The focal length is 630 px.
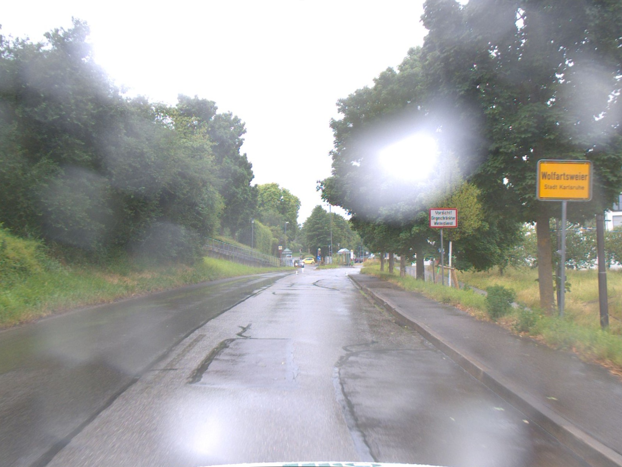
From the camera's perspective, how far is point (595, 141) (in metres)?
12.1

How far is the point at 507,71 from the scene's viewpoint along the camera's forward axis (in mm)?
12313

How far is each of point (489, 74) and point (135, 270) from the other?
14247mm

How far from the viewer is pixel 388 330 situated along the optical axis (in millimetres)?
10582

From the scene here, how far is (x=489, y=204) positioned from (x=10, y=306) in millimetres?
9785

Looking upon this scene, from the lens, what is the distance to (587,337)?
8353 mm

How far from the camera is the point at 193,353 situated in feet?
26.7

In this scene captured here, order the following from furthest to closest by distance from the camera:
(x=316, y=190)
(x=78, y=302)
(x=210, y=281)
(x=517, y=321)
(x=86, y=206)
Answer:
(x=316, y=190) → (x=210, y=281) → (x=86, y=206) → (x=78, y=302) → (x=517, y=321)

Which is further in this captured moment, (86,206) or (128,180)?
(128,180)

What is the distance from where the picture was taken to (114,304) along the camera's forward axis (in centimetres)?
1503

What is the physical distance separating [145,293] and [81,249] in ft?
8.02

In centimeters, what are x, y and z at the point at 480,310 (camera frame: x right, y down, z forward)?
(335, 146, 1250)

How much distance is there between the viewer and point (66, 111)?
16.2 metres

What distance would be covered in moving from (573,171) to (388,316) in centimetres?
452

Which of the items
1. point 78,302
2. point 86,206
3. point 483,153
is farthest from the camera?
point 86,206

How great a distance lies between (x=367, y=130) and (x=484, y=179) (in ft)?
61.2

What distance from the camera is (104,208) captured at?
18869mm

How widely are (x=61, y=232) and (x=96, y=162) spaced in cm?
219

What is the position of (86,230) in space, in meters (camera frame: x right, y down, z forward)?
(-6.42, -0.07, 17.81)

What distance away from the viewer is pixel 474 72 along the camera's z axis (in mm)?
12550

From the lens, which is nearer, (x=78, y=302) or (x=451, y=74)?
(x=451, y=74)

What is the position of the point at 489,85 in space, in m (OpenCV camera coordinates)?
(3.51, -2.77, 12.41)

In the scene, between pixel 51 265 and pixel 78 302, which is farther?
pixel 51 265
